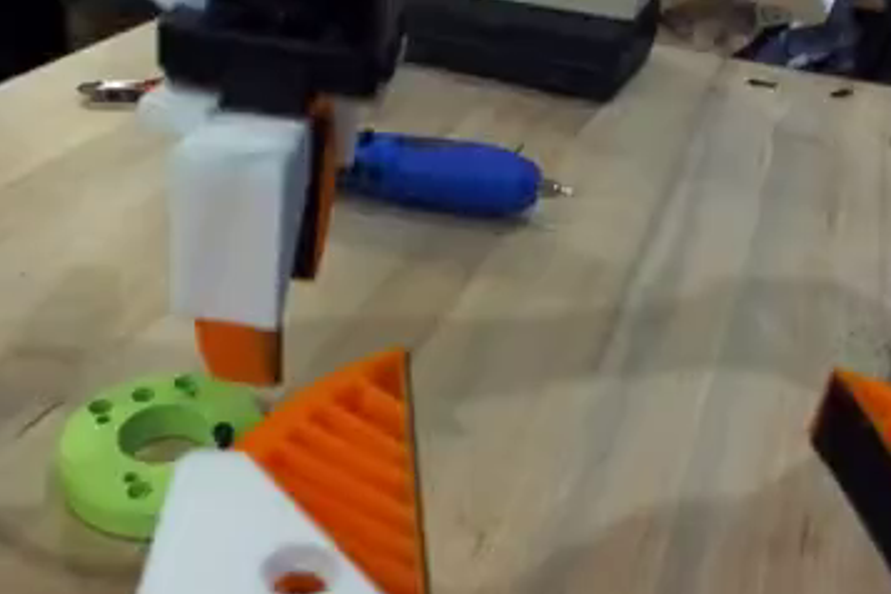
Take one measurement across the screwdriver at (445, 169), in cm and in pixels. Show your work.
Real size ≈ 4.7 cm
Edge pixels: (440, 211), (450, 139)
Apparent size = √((450 − 440)² + (211 − 139)²) = 73 px
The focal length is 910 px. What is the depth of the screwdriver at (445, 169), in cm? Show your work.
Depth = focal length × real size / apparent size = 910 × 4.7 / 73 = 58.6 cm
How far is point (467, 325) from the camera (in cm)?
50.3
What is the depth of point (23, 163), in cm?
63.9
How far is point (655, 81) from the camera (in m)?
0.842
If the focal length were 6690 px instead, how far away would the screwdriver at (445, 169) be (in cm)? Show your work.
Depth = focal length × real size / apparent size = 6690 × 4.7 / 73 = 430.7 cm
